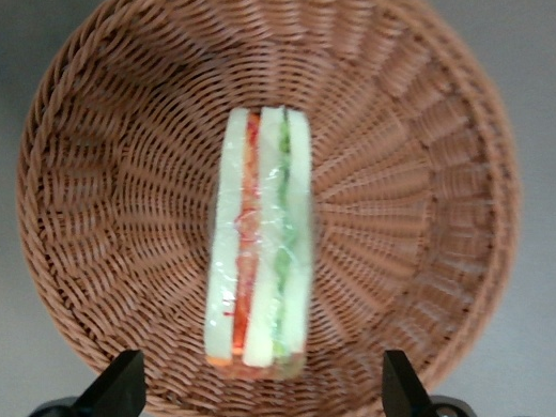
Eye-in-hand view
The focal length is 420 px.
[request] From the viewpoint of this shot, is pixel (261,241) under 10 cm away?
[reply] no
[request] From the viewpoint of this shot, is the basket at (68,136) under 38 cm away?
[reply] yes
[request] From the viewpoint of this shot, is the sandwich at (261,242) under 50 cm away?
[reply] yes
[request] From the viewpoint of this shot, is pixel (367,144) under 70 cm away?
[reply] yes
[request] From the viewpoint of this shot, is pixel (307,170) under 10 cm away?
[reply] no
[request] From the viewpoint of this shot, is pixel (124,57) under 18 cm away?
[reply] no
